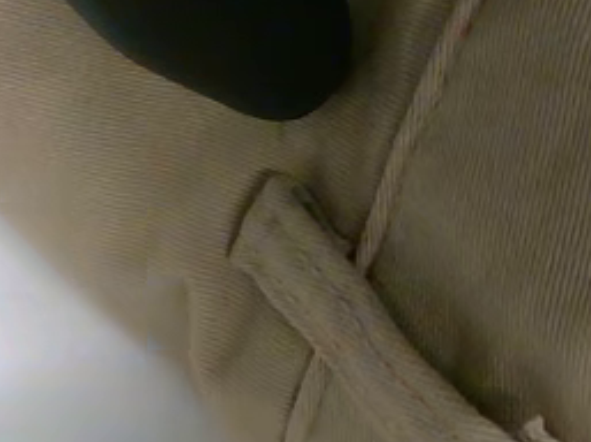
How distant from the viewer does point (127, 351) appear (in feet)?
0.528

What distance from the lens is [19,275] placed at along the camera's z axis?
0.536 ft

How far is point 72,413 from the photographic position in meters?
0.152

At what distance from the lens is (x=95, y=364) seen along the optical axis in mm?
157

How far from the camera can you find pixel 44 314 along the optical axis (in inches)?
6.29

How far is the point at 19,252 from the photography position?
0.166 meters
